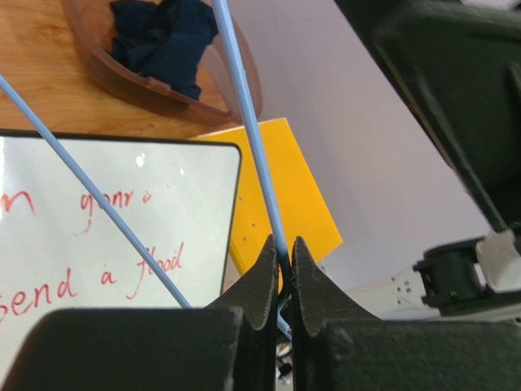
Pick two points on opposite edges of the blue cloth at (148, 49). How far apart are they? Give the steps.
Physical span ≈ 14.8 cm
Edges: (112, 49), (204, 49)
Span in pixels = 204 - 112 = 92 px
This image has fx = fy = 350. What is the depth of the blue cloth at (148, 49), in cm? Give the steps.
Depth = focal length * physical span / span in pixels = 350 * 14.8 / 92 = 56.3 cm
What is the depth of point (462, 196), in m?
0.78
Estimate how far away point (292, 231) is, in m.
0.71
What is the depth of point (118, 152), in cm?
34.7
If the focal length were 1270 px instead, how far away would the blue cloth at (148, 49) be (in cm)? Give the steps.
Depth = focal length * physical span / span in pixels = 1270 * 14.8 / 92 = 204.3 cm
